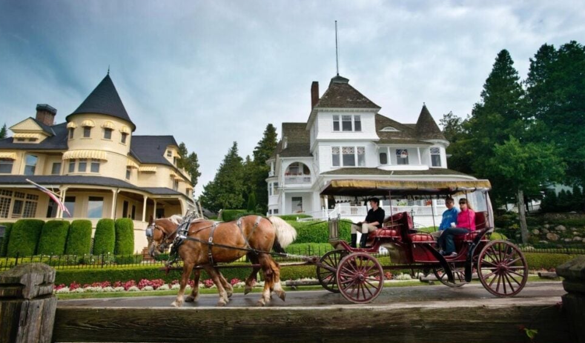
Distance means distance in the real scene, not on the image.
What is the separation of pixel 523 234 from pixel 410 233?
25862 millimetres

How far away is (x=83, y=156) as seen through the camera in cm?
2635

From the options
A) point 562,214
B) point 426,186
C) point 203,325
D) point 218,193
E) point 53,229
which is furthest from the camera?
point 218,193

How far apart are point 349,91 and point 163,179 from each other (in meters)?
23.1

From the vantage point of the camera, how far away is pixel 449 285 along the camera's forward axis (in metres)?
8.15

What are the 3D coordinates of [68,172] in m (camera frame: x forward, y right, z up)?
(26.66, -19.72, -0.08)

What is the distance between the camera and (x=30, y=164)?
2820cm

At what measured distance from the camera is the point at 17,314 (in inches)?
93.2

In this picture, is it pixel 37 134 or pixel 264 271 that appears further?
pixel 37 134

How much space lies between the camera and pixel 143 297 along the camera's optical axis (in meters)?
9.26

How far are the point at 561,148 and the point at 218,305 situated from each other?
108ft

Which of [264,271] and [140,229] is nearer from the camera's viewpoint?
[264,271]

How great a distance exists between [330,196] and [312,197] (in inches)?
899

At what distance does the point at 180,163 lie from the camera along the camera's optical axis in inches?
1675

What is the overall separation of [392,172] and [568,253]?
13.4 metres

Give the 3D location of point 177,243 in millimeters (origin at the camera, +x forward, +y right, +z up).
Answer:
(7157, -2721, -1707)

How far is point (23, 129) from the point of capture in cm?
2881

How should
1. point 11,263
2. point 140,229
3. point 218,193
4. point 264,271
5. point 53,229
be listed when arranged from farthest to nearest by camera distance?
1. point 218,193
2. point 140,229
3. point 53,229
4. point 11,263
5. point 264,271

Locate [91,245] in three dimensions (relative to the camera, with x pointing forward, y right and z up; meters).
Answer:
(21.17, -14.02, -5.14)

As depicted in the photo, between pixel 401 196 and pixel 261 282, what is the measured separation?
653 cm

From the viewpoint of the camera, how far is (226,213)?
3618 centimetres

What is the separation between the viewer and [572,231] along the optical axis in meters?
27.6

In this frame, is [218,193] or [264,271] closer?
[264,271]
